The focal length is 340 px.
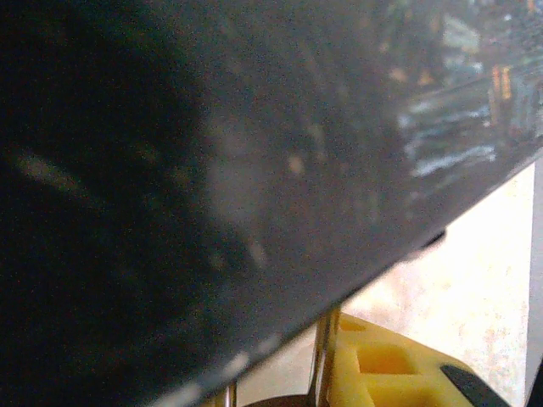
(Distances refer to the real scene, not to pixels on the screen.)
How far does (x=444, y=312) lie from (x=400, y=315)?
0.070 meters

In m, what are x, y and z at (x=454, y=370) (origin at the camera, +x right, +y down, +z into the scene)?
(0.036, 0.031, 0.062)

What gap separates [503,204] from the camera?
0.361m

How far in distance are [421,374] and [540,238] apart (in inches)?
23.67

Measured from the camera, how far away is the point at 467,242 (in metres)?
0.281

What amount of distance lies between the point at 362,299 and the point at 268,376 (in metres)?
0.069

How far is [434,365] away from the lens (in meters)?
0.064

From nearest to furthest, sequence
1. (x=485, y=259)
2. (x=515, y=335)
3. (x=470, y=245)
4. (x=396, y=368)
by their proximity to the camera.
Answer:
(x=396, y=368) < (x=470, y=245) < (x=485, y=259) < (x=515, y=335)

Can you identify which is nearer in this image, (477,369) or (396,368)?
(396,368)

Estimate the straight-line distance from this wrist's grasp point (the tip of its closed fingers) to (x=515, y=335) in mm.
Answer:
433

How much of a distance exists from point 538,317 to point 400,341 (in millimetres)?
573

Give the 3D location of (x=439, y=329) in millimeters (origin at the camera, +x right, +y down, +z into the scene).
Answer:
(127, 90, 242)

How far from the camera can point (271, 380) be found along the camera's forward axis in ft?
0.431

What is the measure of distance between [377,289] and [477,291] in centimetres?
17.6

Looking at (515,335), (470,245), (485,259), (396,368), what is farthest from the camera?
(515,335)

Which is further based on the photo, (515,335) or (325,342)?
(515,335)

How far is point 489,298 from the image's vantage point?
1.064 feet

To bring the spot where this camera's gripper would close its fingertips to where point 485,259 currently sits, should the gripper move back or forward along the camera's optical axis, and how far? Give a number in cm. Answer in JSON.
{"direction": "forward", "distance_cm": 22.3}

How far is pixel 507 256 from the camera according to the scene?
370mm

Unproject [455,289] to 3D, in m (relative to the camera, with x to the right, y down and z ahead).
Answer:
(0.151, 0.066, 0.263)

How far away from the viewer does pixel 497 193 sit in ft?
1.137

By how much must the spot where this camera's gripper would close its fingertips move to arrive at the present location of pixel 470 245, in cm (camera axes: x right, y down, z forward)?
(17.7, 0.0, 19.4)

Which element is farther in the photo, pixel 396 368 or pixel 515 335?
pixel 515 335

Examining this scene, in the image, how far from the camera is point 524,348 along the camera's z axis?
0.418 metres

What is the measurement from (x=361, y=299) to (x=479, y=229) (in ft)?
0.650

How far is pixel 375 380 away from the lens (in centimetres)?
5.9
